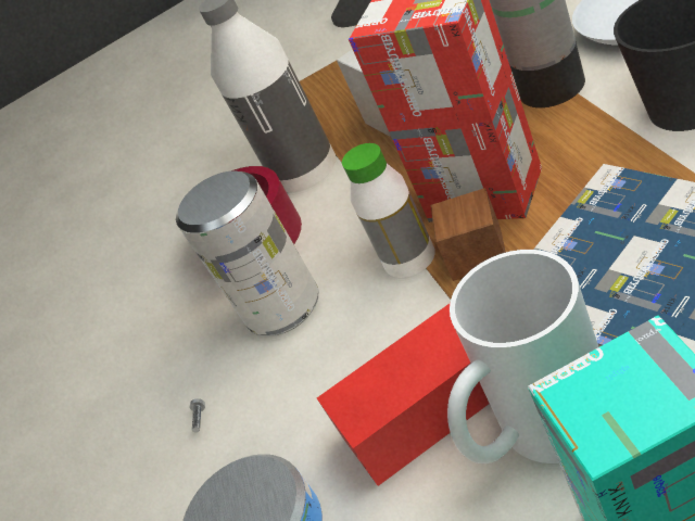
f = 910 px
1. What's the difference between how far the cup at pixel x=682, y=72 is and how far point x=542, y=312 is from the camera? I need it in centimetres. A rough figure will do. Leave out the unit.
11
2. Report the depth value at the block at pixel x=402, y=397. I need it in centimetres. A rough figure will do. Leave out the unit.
56
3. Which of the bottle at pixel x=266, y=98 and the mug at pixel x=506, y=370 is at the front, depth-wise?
mug
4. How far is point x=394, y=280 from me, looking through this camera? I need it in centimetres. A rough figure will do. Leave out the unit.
71
